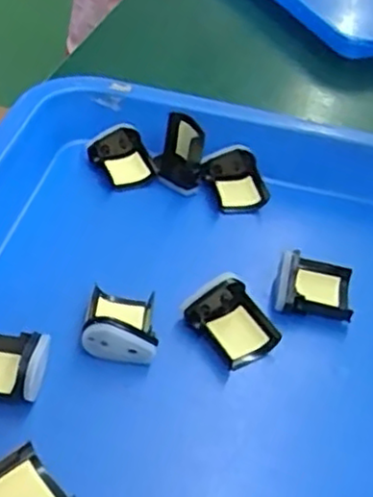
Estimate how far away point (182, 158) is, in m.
0.417
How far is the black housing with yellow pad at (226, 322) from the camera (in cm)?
34.6
